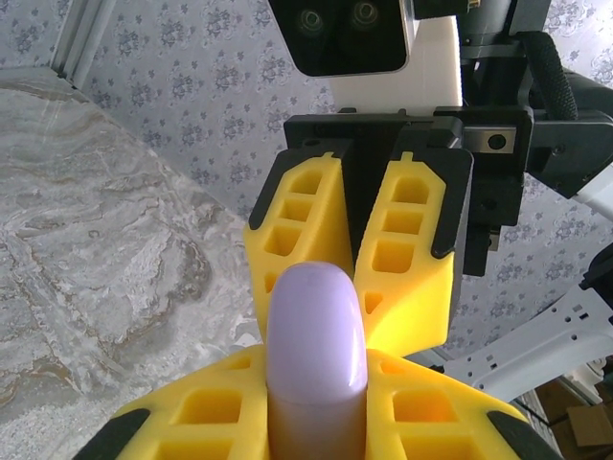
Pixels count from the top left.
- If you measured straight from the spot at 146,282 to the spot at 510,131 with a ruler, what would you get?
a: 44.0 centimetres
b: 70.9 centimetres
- a
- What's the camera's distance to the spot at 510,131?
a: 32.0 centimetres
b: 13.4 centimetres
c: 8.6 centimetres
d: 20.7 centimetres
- b
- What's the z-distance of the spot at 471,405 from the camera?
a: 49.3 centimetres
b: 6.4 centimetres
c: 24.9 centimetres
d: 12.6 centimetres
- b
